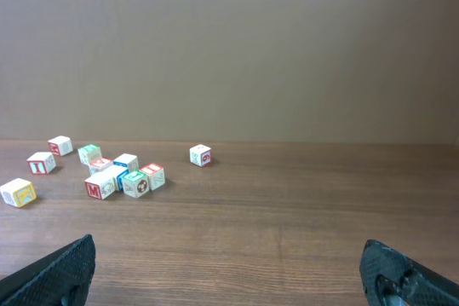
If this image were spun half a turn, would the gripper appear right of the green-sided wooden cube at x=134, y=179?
no
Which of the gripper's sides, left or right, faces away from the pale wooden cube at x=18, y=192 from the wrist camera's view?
right
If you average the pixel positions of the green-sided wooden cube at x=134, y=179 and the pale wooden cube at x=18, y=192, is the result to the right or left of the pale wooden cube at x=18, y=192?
right
